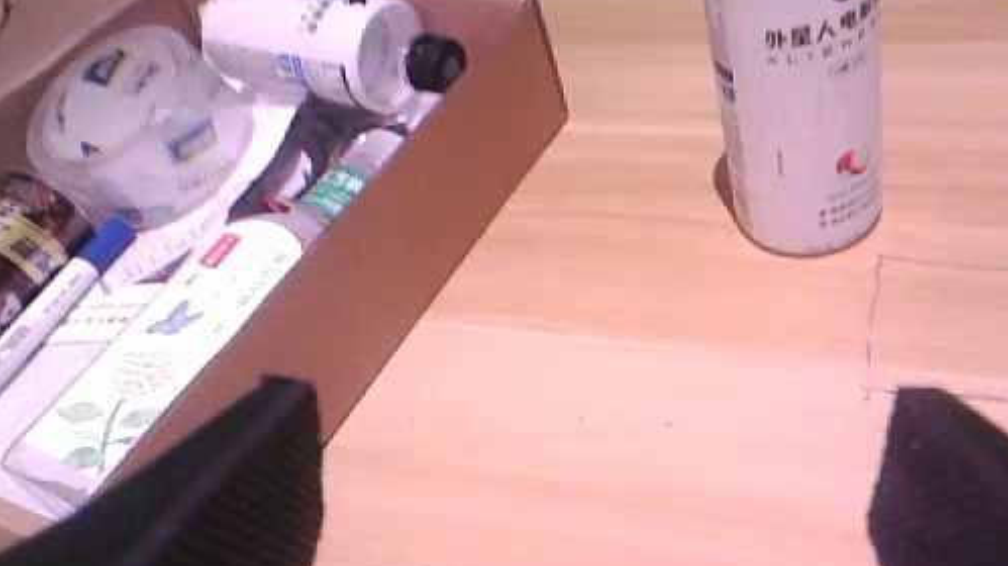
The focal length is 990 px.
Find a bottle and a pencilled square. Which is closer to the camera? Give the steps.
Bottle: pixel (790, 27), depth ≈ 35.5 cm
Pencilled square: pixel (964, 328), depth ≈ 39.3 cm
Depths: 35.5 < 39.3
Closer: bottle
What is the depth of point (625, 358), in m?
0.418
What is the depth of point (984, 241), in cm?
42.4
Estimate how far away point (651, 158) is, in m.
0.512
